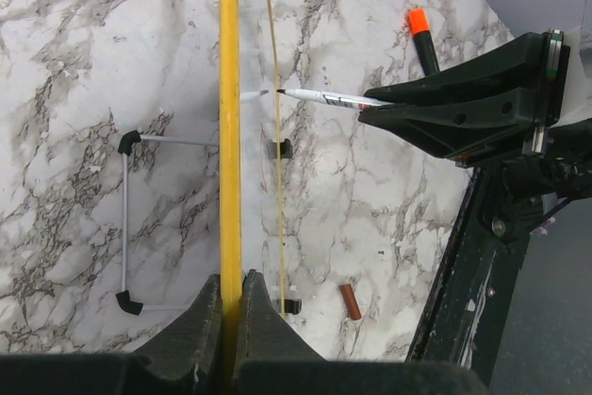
Suppose a depth sensor's output is colored so far things are bright and near things are dark. Which of the yellow strip at (230, 49) or the marker at (358, 103) shows up darker? The yellow strip
Passing an item from the spot of the marker at (358, 103) to the spot of the yellow strip at (230, 49), which image direction does it move: right or left? Left
Going left to right through the image, is the yellow strip at (230, 49) the first of the yellow strip at (230, 49) and the marker at (358, 103) you would count? Yes
